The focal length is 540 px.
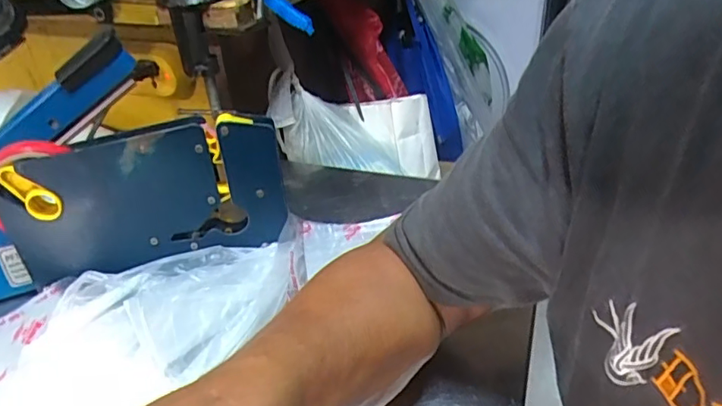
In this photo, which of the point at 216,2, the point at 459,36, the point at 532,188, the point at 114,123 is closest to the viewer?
the point at 532,188

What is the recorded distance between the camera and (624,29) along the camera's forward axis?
21.3 cm

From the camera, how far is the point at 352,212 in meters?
0.545

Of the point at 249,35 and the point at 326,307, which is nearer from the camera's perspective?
the point at 326,307

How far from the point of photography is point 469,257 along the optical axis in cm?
28.4

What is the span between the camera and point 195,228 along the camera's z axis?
44.3 cm

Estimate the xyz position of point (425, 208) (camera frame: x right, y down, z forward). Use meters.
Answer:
(0.038, 0.003, 0.313)

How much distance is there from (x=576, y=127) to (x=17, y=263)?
1.461 feet

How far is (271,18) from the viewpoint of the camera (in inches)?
20.09

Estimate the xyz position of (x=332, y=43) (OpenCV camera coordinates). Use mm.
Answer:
(-37, -207, 698)

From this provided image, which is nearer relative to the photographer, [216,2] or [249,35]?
[216,2]

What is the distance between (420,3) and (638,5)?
33.50 inches

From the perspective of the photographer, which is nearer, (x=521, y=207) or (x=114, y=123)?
(x=521, y=207)

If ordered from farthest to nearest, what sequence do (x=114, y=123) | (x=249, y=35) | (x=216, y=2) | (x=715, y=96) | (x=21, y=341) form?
(x=114, y=123), (x=249, y=35), (x=216, y=2), (x=21, y=341), (x=715, y=96)

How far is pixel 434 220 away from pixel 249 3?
302 mm

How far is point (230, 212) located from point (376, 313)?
0.208 meters

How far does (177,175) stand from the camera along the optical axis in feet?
1.336

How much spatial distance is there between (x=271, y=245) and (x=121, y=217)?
0.391 feet

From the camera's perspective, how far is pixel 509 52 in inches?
46.80

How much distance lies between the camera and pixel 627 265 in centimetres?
22.2

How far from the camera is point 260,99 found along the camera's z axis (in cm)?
73.3

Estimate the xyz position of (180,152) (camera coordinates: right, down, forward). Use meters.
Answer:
(-0.134, -0.037, 0.397)

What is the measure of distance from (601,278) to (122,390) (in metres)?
0.307
